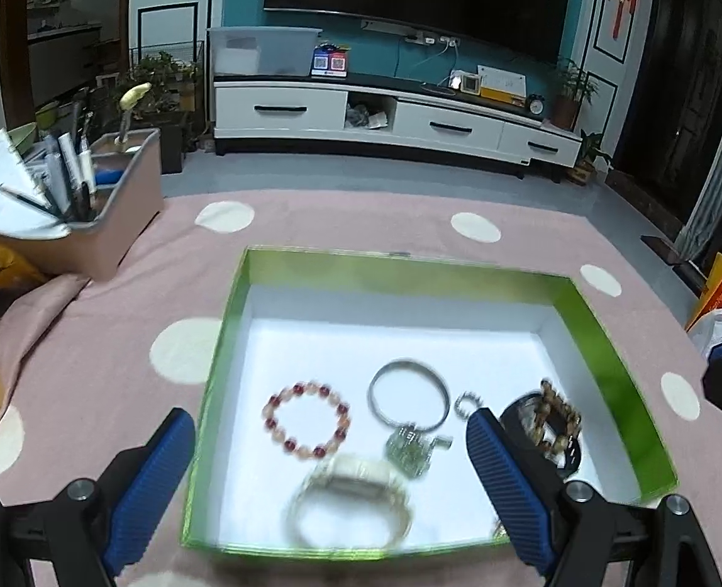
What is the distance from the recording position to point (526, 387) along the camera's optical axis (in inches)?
11.71

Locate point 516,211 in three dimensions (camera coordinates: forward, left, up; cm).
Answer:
(56.9, -24.7, 13.0)

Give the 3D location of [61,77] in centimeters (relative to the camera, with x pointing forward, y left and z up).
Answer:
(202.5, 233.8, 178.1)

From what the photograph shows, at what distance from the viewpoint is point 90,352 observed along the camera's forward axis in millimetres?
254

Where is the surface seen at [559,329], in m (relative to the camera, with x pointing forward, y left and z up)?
(0.316, -0.180, -0.031)

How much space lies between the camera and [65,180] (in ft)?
0.94

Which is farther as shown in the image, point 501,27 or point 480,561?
point 501,27

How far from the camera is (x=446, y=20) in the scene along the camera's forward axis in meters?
1.61

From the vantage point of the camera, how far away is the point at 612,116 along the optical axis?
6.910 ft

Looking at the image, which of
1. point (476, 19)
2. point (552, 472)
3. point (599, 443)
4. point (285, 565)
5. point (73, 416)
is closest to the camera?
point (552, 472)

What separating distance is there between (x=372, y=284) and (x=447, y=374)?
0.305ft

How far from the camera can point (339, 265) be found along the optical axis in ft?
0.92

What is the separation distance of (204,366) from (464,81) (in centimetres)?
211.7

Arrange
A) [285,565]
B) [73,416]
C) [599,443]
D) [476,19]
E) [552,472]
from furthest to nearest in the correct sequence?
[476,19], [599,443], [73,416], [285,565], [552,472]

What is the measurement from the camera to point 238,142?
167.2 cm

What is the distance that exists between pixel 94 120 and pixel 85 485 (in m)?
0.43

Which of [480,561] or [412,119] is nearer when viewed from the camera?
[480,561]

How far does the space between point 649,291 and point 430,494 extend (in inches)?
19.34

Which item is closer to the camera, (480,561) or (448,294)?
(480,561)

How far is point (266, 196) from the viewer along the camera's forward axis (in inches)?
18.77

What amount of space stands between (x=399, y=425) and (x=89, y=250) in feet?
1.01

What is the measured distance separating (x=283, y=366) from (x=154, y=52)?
6.551 ft

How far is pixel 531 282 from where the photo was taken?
0.31 m
